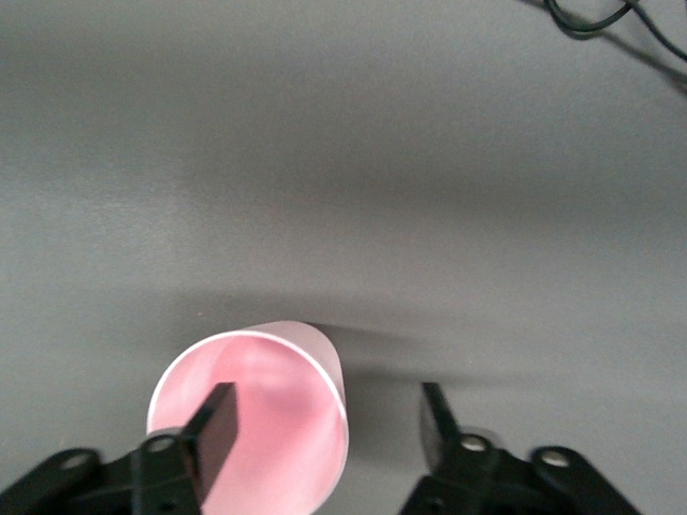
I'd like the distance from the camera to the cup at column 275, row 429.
197 mm
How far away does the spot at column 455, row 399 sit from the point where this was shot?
233 mm
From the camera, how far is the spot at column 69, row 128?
246 mm
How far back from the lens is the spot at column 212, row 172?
241 mm
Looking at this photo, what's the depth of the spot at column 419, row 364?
234 mm
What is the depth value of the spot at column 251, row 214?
240 mm
